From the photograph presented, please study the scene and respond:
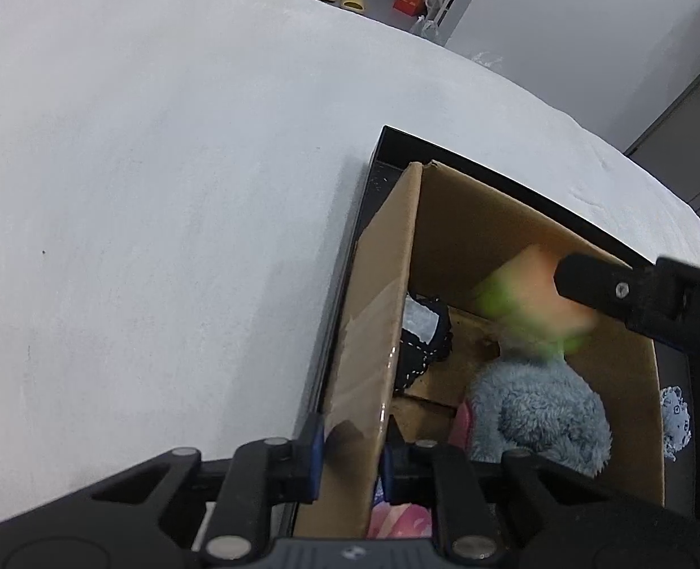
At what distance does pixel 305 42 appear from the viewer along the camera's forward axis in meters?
0.41

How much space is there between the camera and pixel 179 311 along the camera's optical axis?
214mm

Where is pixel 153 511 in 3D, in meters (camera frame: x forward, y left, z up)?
(0.061, 0.035, -0.040)

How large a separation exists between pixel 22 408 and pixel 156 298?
97 millimetres

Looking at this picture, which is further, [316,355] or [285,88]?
[285,88]

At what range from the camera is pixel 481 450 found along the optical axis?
162mm

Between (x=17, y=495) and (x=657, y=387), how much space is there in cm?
31.6

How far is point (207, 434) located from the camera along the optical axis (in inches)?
7.31

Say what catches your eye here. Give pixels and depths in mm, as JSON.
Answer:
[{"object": "fluffy blue plush", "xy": [533, 411], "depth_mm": 165}, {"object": "cardboard box", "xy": [392, 309], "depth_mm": 134}]

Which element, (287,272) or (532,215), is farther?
(287,272)

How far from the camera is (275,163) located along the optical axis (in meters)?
0.29

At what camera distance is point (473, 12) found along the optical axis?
45.59 inches

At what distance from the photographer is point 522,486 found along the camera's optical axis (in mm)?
73

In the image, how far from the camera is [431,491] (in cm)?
8.7

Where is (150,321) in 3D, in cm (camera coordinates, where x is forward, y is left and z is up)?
(20.5, 10.6, -1.8)

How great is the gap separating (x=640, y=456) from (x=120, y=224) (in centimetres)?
31.3

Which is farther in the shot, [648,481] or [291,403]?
[291,403]
